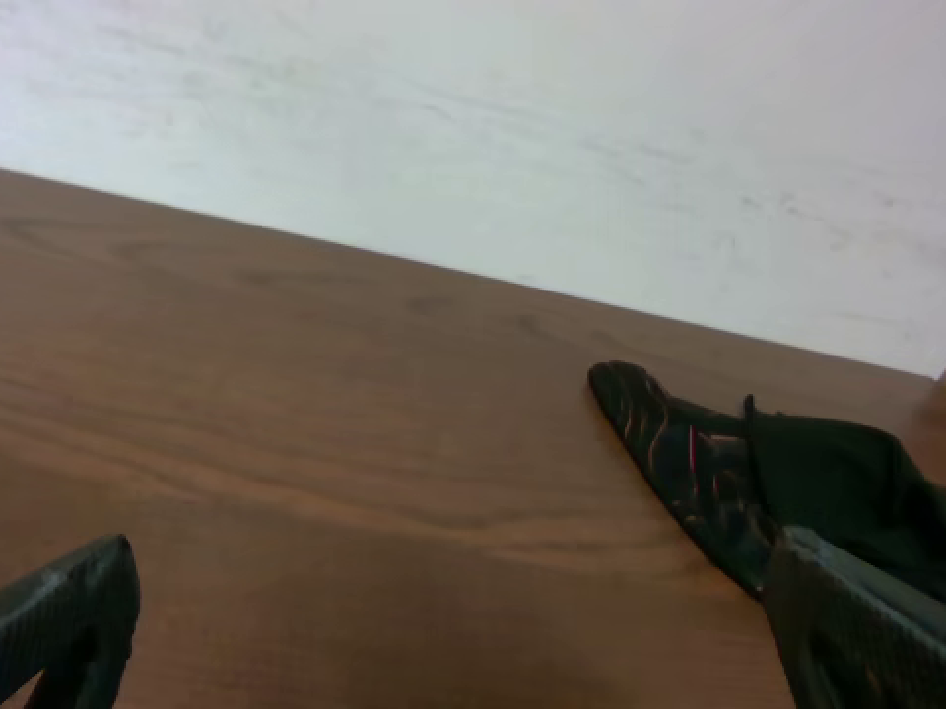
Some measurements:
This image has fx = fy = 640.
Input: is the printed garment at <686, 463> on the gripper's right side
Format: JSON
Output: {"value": true}
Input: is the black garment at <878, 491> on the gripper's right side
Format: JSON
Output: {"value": true}
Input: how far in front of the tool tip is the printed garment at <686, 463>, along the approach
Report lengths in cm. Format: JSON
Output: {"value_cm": 26.9}
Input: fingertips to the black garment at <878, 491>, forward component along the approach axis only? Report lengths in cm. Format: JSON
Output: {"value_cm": 25.7}
